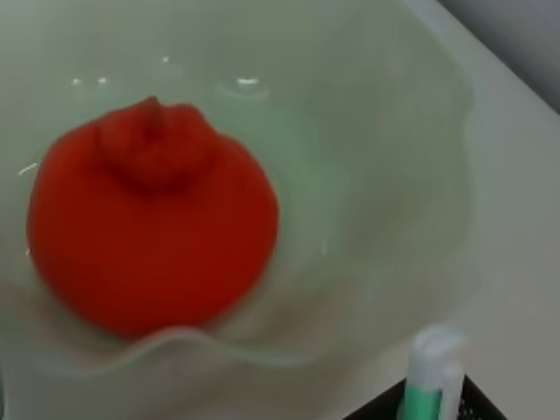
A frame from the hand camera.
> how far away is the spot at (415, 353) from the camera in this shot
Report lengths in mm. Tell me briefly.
Approximately 293 mm.
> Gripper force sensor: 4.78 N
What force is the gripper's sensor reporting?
The gripper's force sensor reports 4.78 N.
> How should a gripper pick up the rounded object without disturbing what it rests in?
Close gently around its sides and lift it straight up, keeping clear of the rim.
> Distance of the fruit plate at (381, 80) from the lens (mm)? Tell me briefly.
Roughly 474 mm.
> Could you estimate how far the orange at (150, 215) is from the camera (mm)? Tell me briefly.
402 mm.
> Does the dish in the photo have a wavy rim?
Yes, its rim is wavy.
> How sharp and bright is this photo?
Rather blurry and dim.
